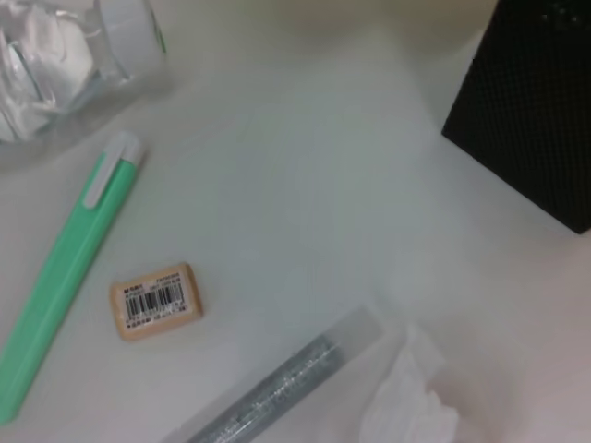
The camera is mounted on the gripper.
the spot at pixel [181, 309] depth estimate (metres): 0.222
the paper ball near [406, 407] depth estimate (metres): 0.204
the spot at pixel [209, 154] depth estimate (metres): 0.247
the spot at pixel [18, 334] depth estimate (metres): 0.218
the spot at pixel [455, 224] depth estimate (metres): 0.231
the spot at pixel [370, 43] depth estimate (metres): 0.258
